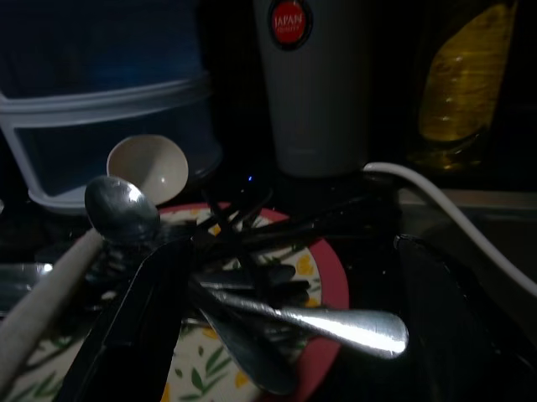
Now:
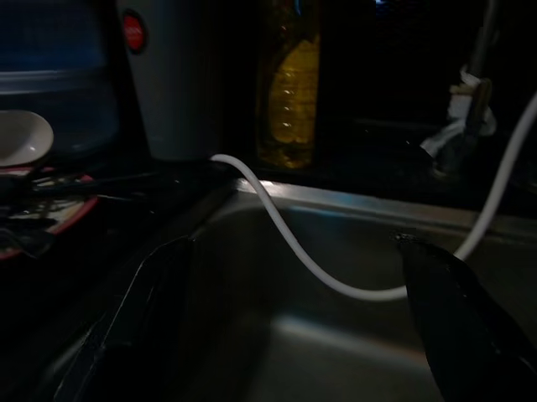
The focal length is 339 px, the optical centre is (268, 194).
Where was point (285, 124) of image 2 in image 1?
[450, 119]
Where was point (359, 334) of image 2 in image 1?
out of view
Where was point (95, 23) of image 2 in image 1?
[195, 19]
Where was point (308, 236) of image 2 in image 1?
[504, 249]
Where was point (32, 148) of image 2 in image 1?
[162, 180]
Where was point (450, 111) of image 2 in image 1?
out of view
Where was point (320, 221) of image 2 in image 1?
[521, 231]
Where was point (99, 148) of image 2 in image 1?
[216, 170]
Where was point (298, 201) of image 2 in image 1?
[489, 209]
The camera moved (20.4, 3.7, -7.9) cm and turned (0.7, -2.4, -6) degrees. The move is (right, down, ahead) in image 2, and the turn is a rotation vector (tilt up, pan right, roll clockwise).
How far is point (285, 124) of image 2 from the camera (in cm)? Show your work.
Same point in image 1: (450, 119)
Lens distortion: small
Without the rotation = (450, 119) rotated by (-0.7, 2.4, 6) degrees = (475, 142)
Parallax in x = 475 − 285 = 190 px
Pixels from centre = 475 − 268 = 207 px
Depth = (focal length × move right − pixels from centre × move ahead) / parallax = (339 × 20.4 − 207 × (-7.9)) / 190 = (6915.6 − (-1635.3)) / 190 = 8550.9 / 190 = 45.0 cm
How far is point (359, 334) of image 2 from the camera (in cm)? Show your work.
Same point in image 1: out of view, so can't triangulate
Depth ≈ 43.8 cm
